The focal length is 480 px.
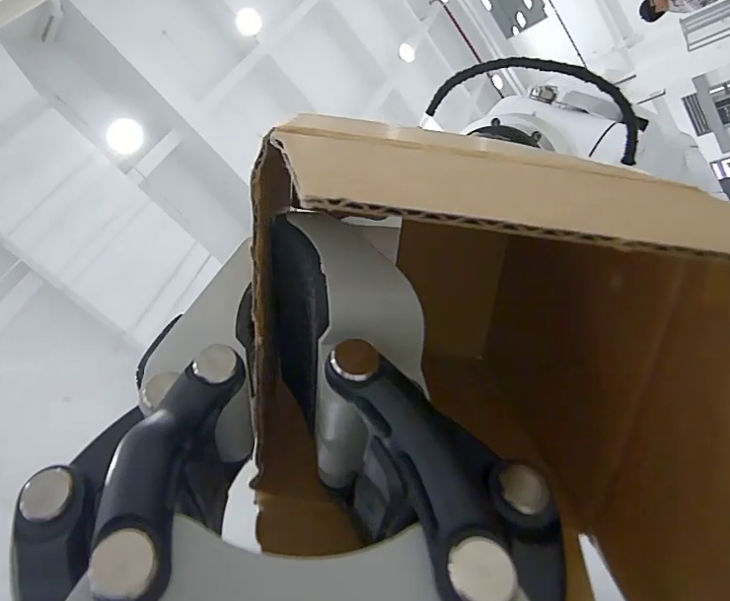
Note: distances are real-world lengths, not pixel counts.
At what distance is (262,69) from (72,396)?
3.657m

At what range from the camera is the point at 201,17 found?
174.03 inches

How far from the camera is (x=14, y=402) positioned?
10.448 ft

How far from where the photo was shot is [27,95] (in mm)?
3065

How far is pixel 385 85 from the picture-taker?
20.020 feet

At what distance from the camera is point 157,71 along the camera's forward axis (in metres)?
3.950

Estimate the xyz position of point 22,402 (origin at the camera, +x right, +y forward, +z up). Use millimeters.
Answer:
(-2437, 3221, -746)

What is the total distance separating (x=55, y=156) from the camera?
10.293 feet

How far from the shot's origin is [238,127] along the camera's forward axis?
14.609 ft

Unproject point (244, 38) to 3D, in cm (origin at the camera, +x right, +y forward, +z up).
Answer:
(-129.6, 473.6, 279.7)

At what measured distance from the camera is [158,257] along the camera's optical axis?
3.509m

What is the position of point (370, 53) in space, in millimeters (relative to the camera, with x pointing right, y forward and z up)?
(77, 5908, 3203)

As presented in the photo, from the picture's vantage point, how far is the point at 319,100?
207.91 inches
